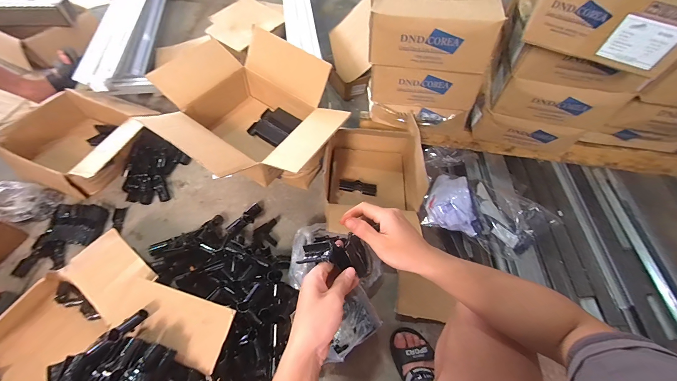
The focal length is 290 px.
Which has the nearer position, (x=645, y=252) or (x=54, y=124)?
(x=645, y=252)

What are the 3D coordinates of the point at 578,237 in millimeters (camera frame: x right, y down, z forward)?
(789, 156, 939)

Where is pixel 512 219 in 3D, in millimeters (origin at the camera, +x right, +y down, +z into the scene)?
(525, 86, 859)

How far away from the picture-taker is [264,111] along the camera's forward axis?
3.422 feet

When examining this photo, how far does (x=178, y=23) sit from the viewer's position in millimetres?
1569

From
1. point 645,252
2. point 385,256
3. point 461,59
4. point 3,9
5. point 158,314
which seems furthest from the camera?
point 3,9

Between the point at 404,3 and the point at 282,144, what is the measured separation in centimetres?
49.5

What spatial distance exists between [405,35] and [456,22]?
11.9 centimetres

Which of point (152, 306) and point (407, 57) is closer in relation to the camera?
point (152, 306)

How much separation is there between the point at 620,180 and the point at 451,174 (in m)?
0.644

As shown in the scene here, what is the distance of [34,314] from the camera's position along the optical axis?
715 millimetres

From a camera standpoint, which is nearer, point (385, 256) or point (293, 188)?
point (385, 256)

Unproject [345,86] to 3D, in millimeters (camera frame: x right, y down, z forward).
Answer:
(30, -449, 1239)

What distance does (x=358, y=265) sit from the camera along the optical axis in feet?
1.409

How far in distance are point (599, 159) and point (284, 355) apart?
128.7 centimetres

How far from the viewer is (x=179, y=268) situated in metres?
0.847

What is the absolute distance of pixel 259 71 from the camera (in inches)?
37.88

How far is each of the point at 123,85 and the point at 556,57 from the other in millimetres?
1411

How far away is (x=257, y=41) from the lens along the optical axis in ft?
3.022

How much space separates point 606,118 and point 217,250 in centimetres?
124.5

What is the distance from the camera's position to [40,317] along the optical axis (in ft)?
2.354

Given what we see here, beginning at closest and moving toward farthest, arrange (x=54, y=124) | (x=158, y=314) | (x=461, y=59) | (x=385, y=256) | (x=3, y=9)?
1. (x=385, y=256)
2. (x=158, y=314)
3. (x=461, y=59)
4. (x=54, y=124)
5. (x=3, y=9)

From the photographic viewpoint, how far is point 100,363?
1.980 feet
